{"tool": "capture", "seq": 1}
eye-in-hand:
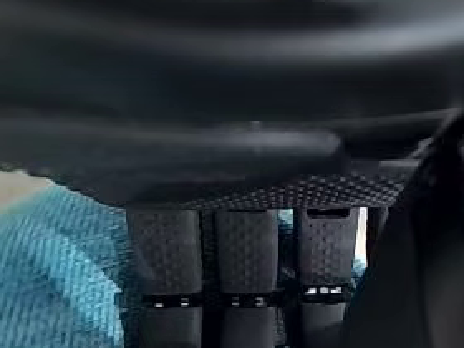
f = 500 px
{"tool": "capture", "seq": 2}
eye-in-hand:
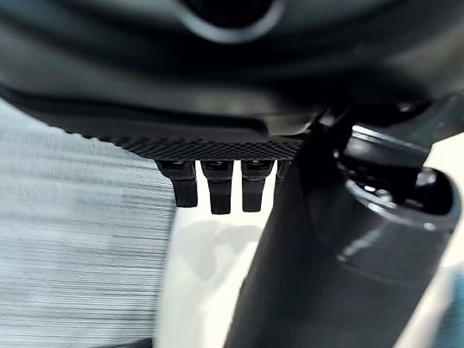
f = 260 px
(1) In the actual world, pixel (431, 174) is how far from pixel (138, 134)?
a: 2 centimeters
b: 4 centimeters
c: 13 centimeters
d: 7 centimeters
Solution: d
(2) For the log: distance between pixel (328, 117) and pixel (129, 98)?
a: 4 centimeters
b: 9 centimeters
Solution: a
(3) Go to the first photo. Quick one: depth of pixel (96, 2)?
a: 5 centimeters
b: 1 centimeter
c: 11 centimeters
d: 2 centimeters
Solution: a
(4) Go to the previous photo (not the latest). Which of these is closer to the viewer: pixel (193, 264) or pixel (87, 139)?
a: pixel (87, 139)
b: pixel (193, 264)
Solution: a
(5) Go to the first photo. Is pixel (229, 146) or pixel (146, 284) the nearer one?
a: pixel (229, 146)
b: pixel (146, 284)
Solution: a
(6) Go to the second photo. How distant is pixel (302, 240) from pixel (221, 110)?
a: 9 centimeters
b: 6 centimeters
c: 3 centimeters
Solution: c
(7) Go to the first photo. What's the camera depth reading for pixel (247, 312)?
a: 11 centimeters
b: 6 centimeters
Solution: a
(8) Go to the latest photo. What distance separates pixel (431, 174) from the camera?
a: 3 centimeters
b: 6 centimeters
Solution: b
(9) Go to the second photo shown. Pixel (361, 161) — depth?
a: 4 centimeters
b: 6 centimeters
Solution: b
